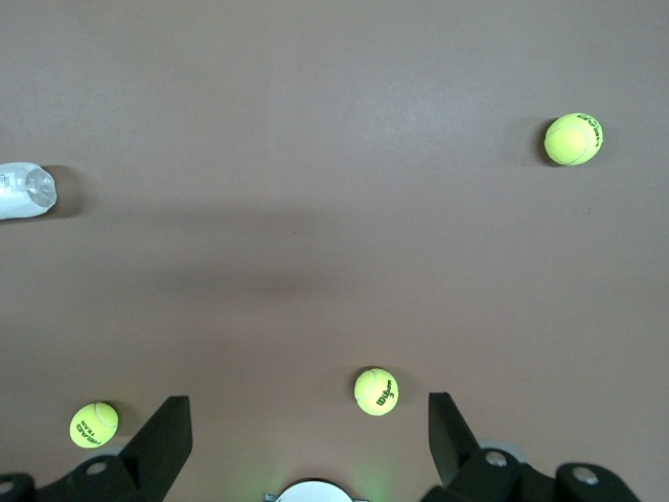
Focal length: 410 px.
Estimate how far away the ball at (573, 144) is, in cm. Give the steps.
True span ~ 6.5 cm
Edges: (573, 113), (573, 164)
Span in the image = 164 - 113 = 51 px
Distance from the camera = focal length * true span / span in the image = 410 * 6.5 / 51 = 52.3 cm
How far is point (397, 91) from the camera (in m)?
0.555
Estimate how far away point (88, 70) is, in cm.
56.1
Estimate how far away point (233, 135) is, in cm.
57.5
